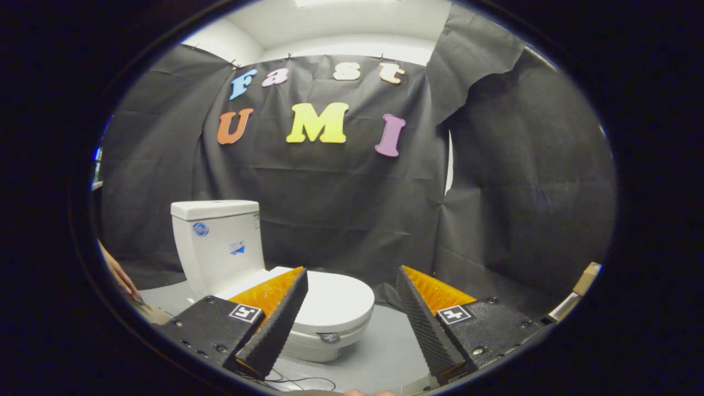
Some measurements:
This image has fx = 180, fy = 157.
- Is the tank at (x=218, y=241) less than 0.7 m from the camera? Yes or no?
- yes
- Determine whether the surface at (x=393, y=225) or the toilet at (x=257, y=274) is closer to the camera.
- the toilet at (x=257, y=274)
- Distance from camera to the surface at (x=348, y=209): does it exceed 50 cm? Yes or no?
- yes
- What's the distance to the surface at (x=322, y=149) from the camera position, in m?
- approx. 1.038 m
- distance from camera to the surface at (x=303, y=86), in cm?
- approx. 99.4 cm
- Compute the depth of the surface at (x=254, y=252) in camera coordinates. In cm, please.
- approx. 62.4 cm
